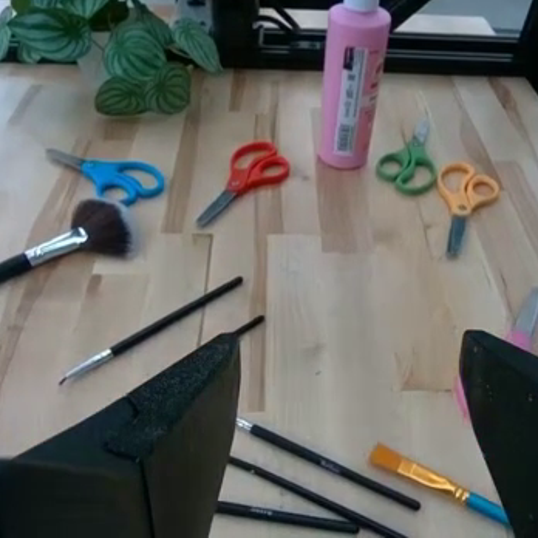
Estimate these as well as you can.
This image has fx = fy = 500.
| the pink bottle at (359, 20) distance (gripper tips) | 34.3 cm |
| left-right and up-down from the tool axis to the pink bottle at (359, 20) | 2.8 cm right, 10.0 cm up |
